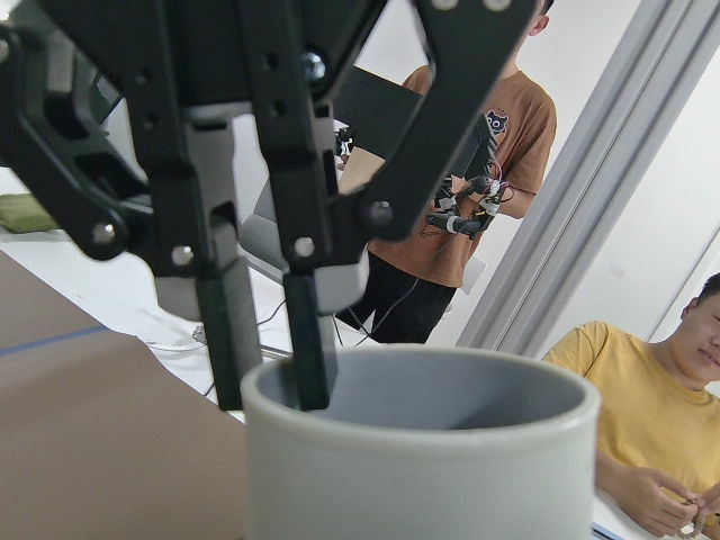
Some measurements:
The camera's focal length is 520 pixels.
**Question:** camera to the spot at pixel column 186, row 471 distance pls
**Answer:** Its depth is about 462 millimetres.

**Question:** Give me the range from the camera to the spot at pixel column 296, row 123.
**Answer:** I'd say 107 millimetres.

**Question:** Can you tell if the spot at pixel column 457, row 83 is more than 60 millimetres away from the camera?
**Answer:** Yes.

